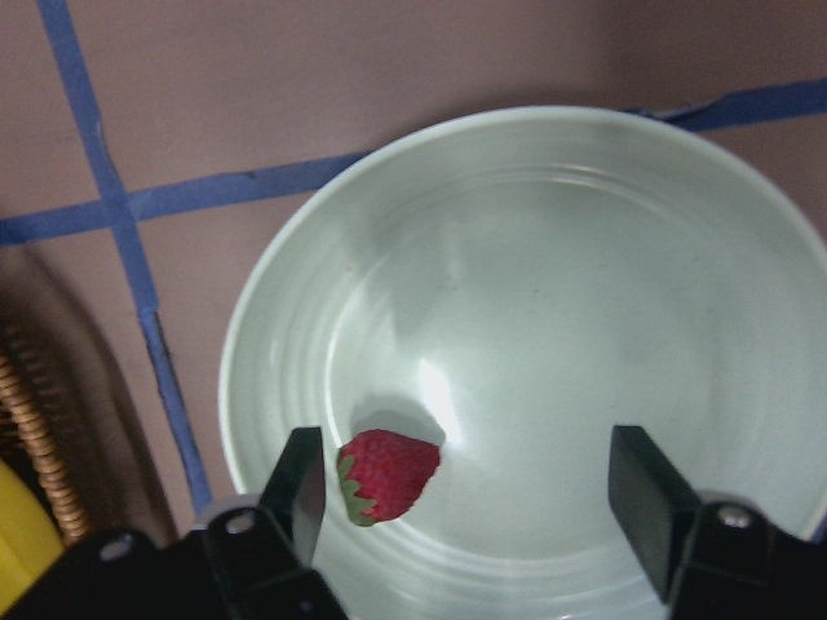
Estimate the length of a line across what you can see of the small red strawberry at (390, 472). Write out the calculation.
Physical size ≈ 2.8 cm
Opposite edges: (379, 431), (402, 513)
Size in the image = √((402 - 379)² + (513 - 431)²) = 85 px
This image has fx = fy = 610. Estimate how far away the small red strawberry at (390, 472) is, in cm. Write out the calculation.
Distance from the camera = focal length × physical size / size in the image = 610 × 2.8 / 85 = 20.1 cm
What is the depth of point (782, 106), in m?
0.173
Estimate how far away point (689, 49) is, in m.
0.170
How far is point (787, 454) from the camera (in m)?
0.193
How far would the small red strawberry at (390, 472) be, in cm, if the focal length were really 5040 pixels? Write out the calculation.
Distance from the camera = focal length × physical size / size in the image = 5040 × 2.8 / 85 = 166.0 cm
